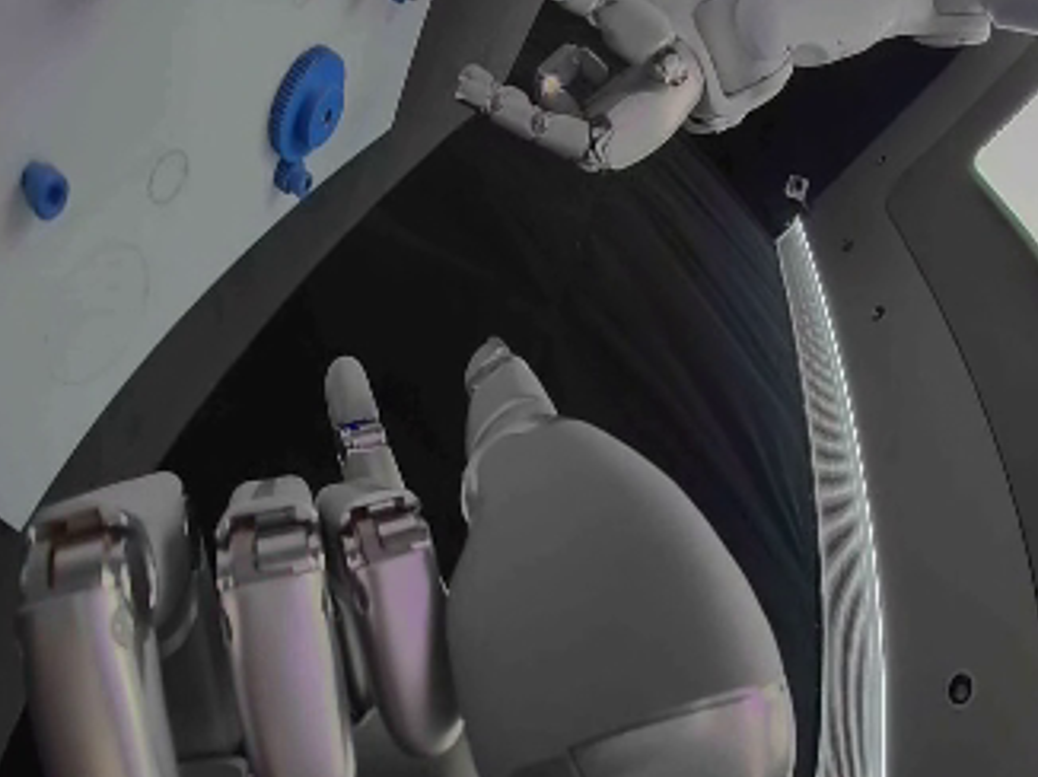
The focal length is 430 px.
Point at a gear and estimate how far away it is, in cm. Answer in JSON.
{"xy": [307, 97], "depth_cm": 20.2}
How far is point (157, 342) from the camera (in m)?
0.204
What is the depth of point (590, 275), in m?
1.097
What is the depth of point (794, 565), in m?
1.294
